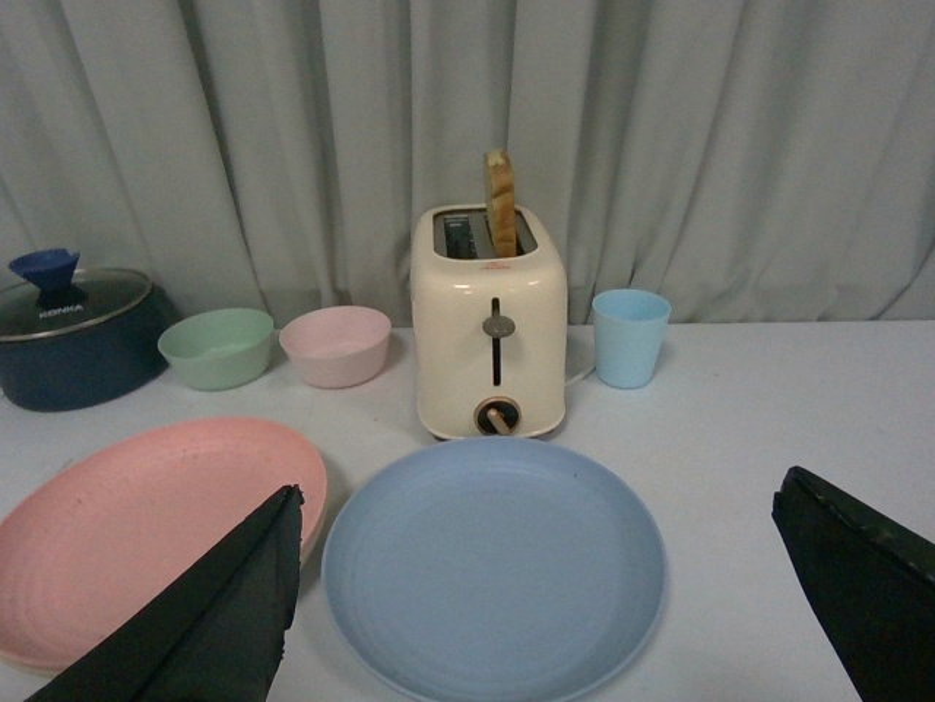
<question>how far up or down should you move the gripper, in its own frame, to line up on the pink plate @ (121,522), in cm? Answer in JSON. Positive means up.</question>
<answer>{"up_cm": -26}</answer>
<question>Does the pink plate @ (121,522) appear on the left or right relative to the tool tip? Answer in JSON.</question>
<answer>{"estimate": "left"}</answer>
<question>What distance along the pointing axis separates the jaws from the pink plate @ (121,522), in cm? Answer in JSON.</question>
<answer>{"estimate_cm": 24}</answer>
<question>What about the light blue plate @ (494,566), within 61 cm of the jaw tips? Answer in JSON.</question>
<answer>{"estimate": true}</answer>
<question>What's the fingertip-to-target distance if the target is the toaster @ (488,313), in cm? Answer in JSON.</question>
<answer>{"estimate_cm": 35}</answer>
